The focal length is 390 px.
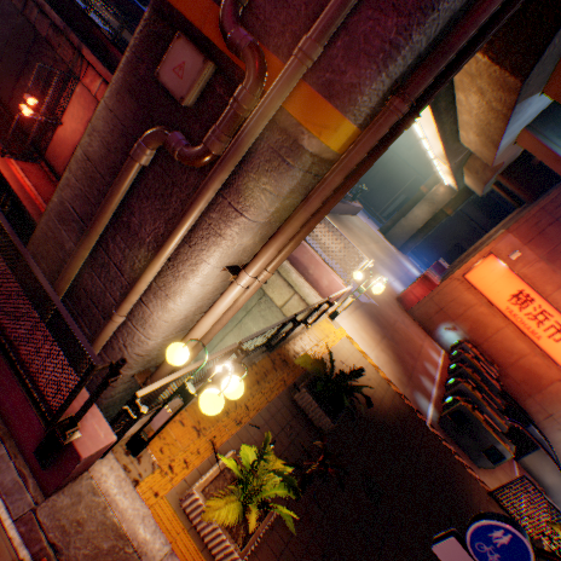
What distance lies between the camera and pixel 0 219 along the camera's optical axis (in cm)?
370

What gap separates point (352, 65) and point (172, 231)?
259cm

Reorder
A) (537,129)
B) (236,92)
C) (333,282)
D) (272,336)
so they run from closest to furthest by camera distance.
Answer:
(236,92) < (272,336) < (537,129) < (333,282)

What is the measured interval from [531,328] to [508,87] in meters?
15.0

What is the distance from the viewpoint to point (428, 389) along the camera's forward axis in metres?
14.8

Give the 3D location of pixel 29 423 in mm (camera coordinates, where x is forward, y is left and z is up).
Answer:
(4260, 2926, -1662)

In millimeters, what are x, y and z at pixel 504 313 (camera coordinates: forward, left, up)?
(18835, -10095, -1483)

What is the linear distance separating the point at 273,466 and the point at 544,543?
9.85m

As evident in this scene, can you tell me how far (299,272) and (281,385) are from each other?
6182 millimetres

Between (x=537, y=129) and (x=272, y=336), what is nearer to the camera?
(x=272, y=336)

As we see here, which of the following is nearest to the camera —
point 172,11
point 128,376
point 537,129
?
point 172,11

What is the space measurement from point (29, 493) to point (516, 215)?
906 inches

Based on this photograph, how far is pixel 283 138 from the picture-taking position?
4184 millimetres

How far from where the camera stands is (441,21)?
373 centimetres

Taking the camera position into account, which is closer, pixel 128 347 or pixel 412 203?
pixel 128 347

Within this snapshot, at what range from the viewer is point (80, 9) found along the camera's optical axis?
57.3 ft

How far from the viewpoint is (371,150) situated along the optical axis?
4.75 metres

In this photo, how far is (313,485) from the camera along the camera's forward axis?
23.8 ft

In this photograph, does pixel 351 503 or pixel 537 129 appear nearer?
pixel 351 503

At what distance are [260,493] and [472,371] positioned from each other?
1305cm

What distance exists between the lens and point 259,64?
3869mm

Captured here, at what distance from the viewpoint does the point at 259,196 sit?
14.6 ft

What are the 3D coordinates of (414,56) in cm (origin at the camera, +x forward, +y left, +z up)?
(389, -129, 220)
